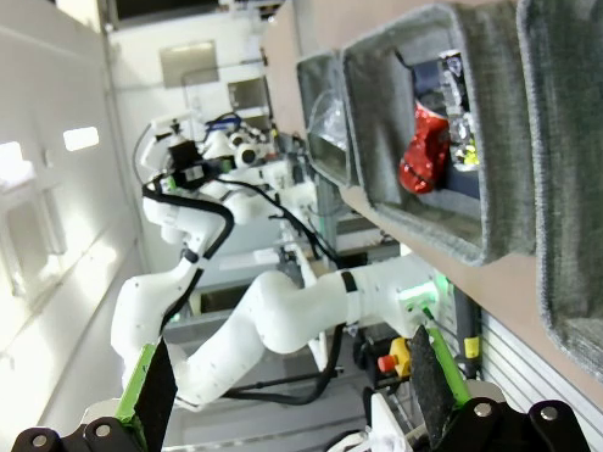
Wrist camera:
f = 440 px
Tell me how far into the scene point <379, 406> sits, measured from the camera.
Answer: 1173mm.
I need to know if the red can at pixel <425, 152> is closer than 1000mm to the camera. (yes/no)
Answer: yes
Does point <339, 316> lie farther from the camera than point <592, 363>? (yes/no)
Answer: yes
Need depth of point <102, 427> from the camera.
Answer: Looks like 92mm.
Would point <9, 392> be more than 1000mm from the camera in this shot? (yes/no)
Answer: yes
